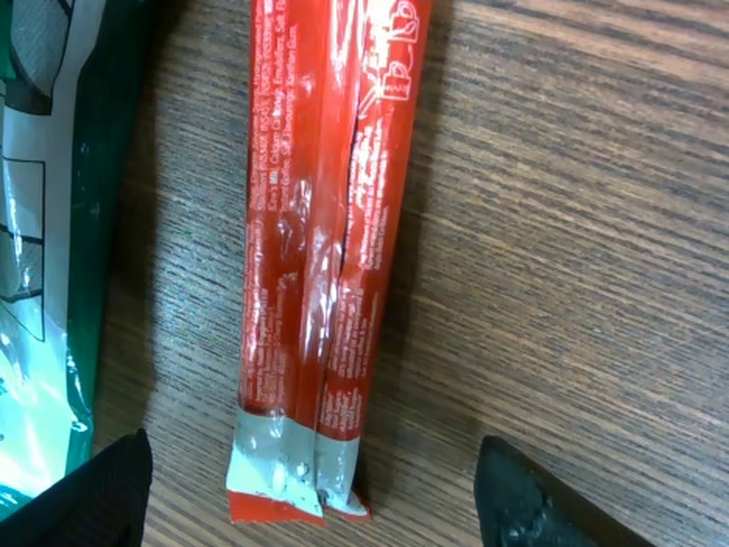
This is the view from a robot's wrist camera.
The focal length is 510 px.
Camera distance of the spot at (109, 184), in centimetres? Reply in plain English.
From the viewpoint of this photo, the spot at (109, 184) is 9.9 cm away.
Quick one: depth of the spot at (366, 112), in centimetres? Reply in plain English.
The spot at (366, 112) has a depth from the camera of 7.9 cm.
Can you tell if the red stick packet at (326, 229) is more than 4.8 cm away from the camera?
Yes
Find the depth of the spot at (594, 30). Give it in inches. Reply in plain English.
The distance from the camera to the spot at (594, 30) is 3.1 in.
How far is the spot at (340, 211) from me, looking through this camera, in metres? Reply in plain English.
Along the camera's viewing axis, the spot at (340, 211) is 0.084 m out.
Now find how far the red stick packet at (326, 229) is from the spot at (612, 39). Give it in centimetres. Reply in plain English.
From the spot at (612, 39) to the red stick packet at (326, 229) it is 5.2 cm.
